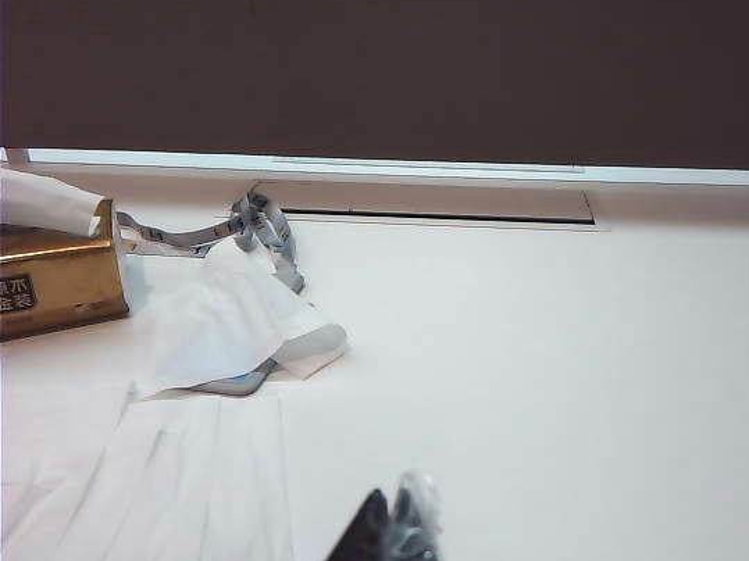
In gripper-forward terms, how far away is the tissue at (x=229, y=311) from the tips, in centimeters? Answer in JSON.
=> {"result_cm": 29.1}
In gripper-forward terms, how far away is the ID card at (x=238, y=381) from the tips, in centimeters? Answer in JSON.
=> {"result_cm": 22.7}
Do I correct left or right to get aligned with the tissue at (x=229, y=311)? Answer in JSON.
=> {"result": "left"}
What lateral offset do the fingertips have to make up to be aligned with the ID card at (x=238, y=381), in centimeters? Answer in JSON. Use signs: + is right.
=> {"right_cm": -12.8}
